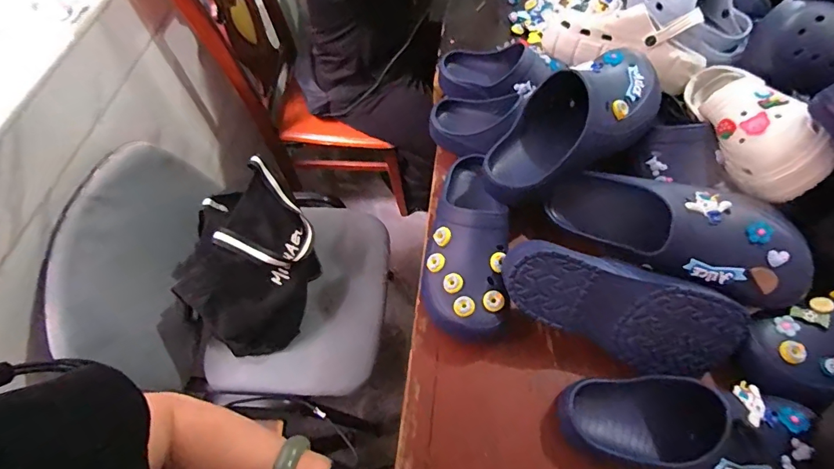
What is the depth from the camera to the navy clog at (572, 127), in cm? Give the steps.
Opposite edges: (484, 171), (656, 73)
True size across the view ≈ 27.4 cm
Size in the image = √((656 - 484)² + (171 - 73)²) = 198 px
Focal length ≈ 430 px
Depth = focal length × true size / size in the image = 430 × 27.4 / 198 = 59.5 cm
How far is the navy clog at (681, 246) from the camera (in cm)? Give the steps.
Opposite edges: (555, 188), (812, 284)
True size across the view ≈ 33.7 cm
Size in the image = √((812 - 555)² + (284 - 188)²) = 274 px
Depth = focal length × true size / size in the image = 430 × 33.7 / 274 = 52.9 cm
